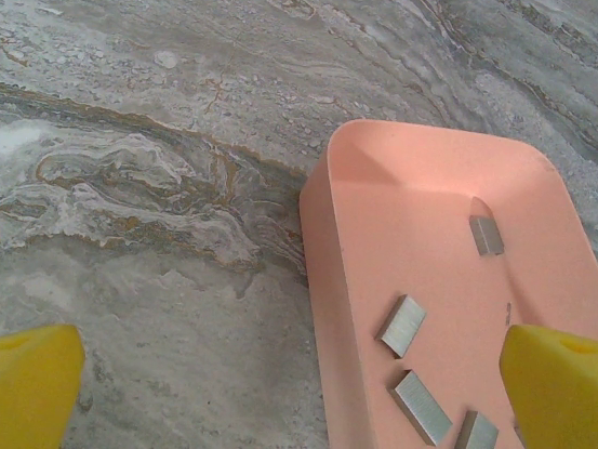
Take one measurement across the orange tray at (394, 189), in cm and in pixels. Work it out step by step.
True span ≈ 12.6 cm
Edge pixels: (444, 129), (480, 411)
Span in the image = sqrt((480 - 444)^2 + (411 - 129)^2) = 284 px
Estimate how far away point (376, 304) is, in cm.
18.7
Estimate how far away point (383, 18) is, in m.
0.28
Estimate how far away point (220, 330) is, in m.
0.16
